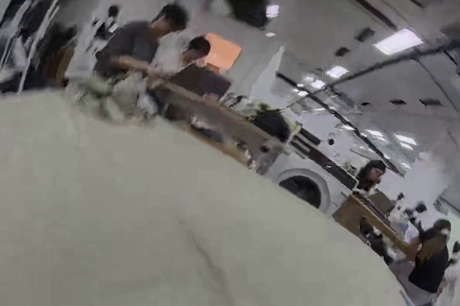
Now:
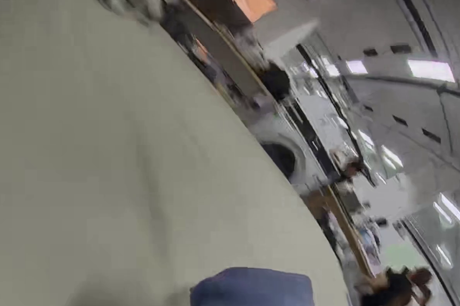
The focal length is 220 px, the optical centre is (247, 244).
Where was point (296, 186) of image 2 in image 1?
[326, 209]
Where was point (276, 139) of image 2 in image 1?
[293, 173]
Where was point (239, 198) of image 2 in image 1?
[275, 246]
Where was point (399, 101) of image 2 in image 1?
[388, 84]
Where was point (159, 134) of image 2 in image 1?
[200, 221]
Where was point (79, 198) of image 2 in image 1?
[168, 285]
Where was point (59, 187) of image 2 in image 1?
[153, 282]
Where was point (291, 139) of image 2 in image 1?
[305, 169]
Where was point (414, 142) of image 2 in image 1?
[420, 116]
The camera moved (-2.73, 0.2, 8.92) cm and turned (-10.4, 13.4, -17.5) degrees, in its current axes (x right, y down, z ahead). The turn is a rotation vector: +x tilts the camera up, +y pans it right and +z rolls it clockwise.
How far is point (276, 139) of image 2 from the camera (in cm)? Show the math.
Match in image 1: (293, 173)
Lens distortion: too large to triangulate
Depth ~ 127.3 cm
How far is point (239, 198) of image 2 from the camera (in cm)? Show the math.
Match in image 1: (275, 246)
Lens distortion: small
Corrected for the turn = (275, 246) rotated by (10.4, -13.4, 17.5) degrees = (228, 207)
Shift in x = 228 - 239 = -11 px
Pixels from centre = 228 - 247 = -19 px
Depth = (focal length * move right - pixels from centre * move ahead) / shift = (220 * (-2.73) - (-19) * 8.92) / (-11) = (-600.6 - (-169.48)) / (-11) = -431.12 / (-11) = 39.2 cm
